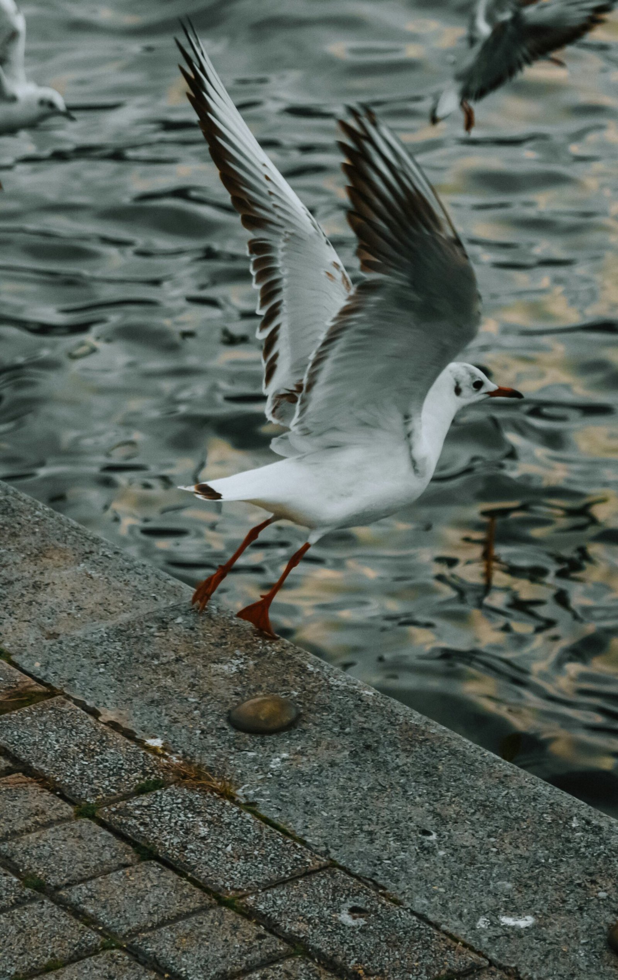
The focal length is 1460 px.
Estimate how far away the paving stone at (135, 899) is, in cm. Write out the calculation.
Edge pixels: (61, 893), (210, 902)
Real span ≈ 35.4 cm
Apparent span = √((210 - 61)² + (902 - 893)²) = 149 px
Depth = focal length × real span / apparent span = 1460 × 35.4 / 149 = 346.9 cm
